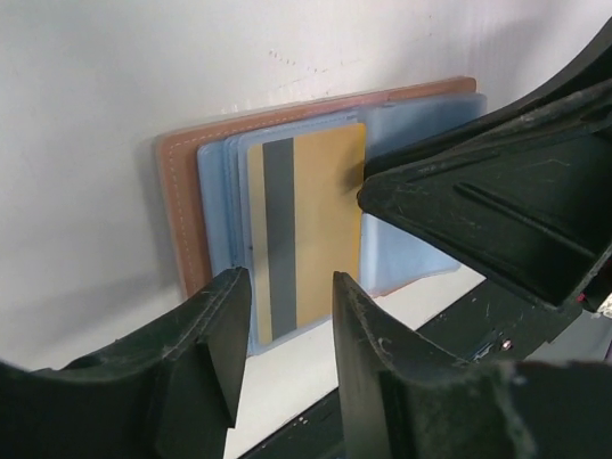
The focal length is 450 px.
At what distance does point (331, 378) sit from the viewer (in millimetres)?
248

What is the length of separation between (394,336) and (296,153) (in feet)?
0.309

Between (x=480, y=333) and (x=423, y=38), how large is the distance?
22.2cm

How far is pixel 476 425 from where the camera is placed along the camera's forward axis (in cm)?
3.1

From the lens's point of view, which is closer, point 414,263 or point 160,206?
point 160,206

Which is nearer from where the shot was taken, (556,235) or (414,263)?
(556,235)

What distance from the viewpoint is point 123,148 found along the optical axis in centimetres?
14.0

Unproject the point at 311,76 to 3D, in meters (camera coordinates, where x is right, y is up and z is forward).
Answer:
(0.002, 0.057, 0.167)

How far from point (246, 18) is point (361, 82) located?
0.056 meters

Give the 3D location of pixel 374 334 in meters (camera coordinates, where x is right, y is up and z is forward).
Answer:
(0.013, -0.021, 0.089)

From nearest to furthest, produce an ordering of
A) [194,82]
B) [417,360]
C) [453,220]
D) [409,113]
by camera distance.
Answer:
[417,360] < [194,82] < [453,220] < [409,113]

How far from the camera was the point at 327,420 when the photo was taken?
10.19 inches

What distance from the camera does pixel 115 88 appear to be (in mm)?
132

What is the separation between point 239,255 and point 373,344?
9.7cm

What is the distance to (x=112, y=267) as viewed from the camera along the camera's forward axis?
0.153 m

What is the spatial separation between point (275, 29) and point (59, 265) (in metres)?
0.107

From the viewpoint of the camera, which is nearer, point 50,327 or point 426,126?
point 50,327

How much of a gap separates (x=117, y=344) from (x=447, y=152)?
128 mm

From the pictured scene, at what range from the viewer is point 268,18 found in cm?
14.9

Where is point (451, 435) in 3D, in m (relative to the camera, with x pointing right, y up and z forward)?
(0.011, -0.016, 0.034)

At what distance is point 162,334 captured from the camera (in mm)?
88

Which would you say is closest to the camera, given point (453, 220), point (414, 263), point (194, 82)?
point (194, 82)

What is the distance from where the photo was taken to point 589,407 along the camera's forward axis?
32 millimetres
